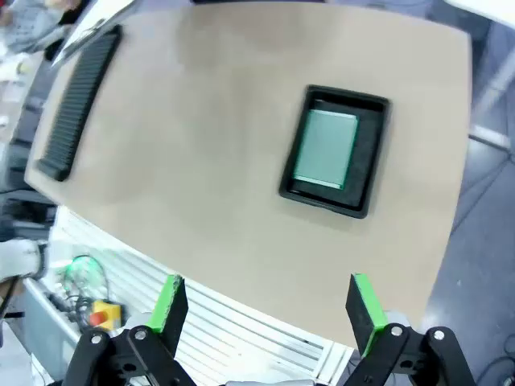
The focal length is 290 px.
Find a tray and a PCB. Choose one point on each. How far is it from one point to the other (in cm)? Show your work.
Tray: at (372, 153), depth ~ 41.4 cm
PCB: at (326, 149), depth ~ 44.2 cm
Offset in the image plane ~ 6.7 cm
Depth offset = 44.2 - 41.4 = 2.8 cm
Total distance = sqrt(offset in the image plane**2 + depth offset**2) = sqrt(6.7**2 + 2.8**2) = 7.3 cm
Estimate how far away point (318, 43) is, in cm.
47.3
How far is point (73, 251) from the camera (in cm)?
85.2
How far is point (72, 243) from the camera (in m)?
0.870
